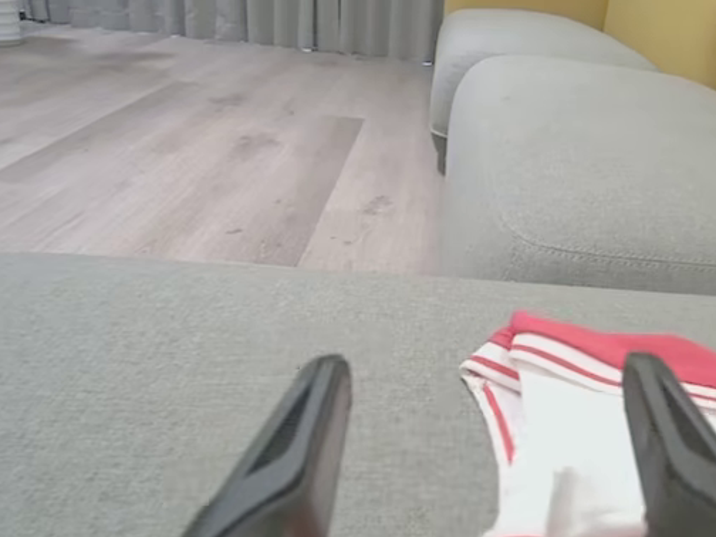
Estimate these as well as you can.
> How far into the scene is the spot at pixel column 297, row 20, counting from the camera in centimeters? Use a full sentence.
The distance between the lens and the spot at pixel column 297, row 20 is 358.9 cm.
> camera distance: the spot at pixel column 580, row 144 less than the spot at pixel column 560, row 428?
No.
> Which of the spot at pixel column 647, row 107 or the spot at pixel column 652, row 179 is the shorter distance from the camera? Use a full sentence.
From the camera's viewpoint, the closer of the spot at pixel column 647, row 107 and the spot at pixel column 652, row 179 is the spot at pixel column 652, row 179.
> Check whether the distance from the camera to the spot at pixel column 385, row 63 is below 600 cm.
Yes.
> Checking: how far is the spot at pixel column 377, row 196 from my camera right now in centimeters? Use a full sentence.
From the look of it, the spot at pixel column 377, row 196 is 167.3 cm from the camera.
